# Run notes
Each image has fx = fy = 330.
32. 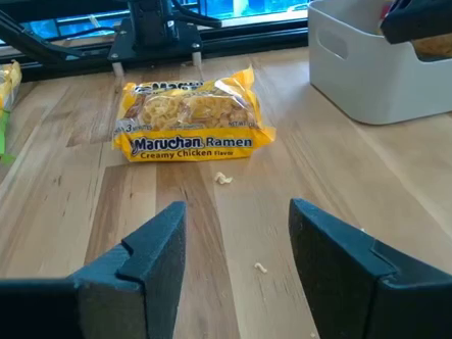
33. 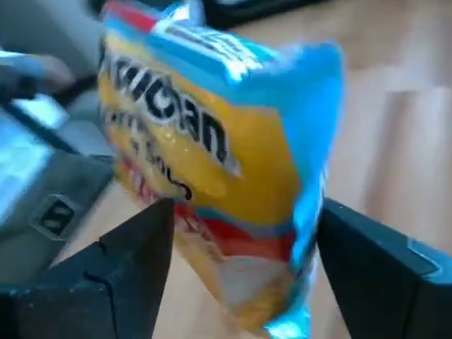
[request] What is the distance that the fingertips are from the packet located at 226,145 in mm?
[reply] The Euclidean distance from the gripper fingertips to the packet located at 226,145 is 36 millimeters.
